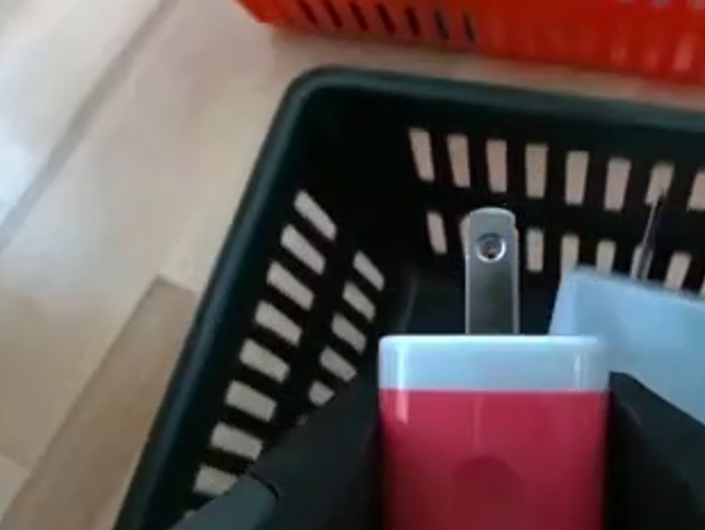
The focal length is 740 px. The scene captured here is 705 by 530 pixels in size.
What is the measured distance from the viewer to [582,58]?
17.0 cm

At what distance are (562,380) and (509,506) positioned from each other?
0.050 ft

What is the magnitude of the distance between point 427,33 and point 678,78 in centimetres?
6.1

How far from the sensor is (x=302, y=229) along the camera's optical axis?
0.125 metres

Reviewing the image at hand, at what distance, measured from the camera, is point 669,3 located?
0.141 metres

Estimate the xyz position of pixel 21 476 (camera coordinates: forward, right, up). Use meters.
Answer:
(0.171, -0.074, -0.047)

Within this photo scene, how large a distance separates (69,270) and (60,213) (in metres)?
0.017

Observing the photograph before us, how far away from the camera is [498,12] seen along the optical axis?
0.163 meters

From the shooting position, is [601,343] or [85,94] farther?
[85,94]

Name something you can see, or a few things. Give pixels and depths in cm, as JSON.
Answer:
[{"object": "small red-and-white plug block", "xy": [489, 487], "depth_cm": 8.2}]

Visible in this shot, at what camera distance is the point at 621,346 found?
0.114 meters

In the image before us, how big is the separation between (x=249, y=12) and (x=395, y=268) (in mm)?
89

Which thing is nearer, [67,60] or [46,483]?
[46,483]

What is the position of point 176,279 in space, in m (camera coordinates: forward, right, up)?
(0.182, -0.042, -0.004)

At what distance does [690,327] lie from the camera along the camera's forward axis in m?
0.112

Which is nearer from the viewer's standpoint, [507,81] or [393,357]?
[393,357]

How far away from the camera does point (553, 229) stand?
0.133 metres

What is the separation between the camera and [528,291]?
0.154m
